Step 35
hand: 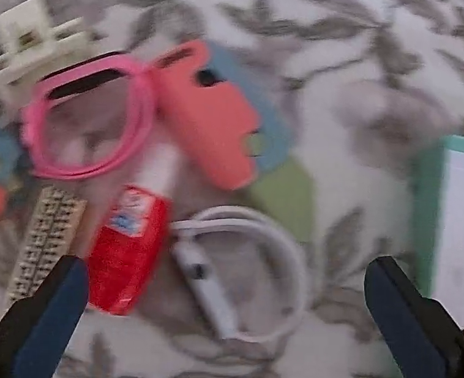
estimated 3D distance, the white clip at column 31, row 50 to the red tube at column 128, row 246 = 3.6 inches
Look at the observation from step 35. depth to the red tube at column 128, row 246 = 5.6 inches
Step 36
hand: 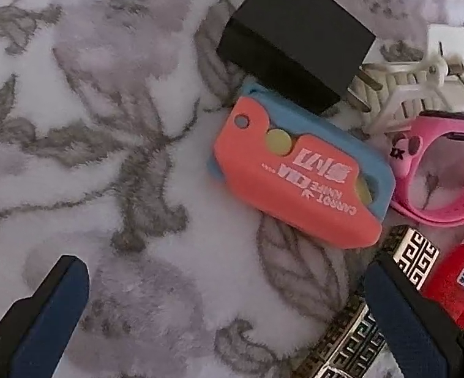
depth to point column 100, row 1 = 5.8 inches
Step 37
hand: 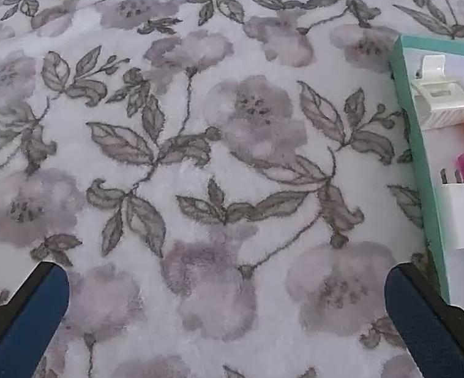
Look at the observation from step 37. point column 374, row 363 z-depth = 7.6 inches
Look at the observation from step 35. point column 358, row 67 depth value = 7.5 inches
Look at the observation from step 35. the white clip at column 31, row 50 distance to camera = 5.3 inches
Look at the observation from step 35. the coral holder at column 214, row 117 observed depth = 6.2 inches
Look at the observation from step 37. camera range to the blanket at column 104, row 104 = 10.3 inches
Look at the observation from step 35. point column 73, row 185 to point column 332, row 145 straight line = 4.9 inches
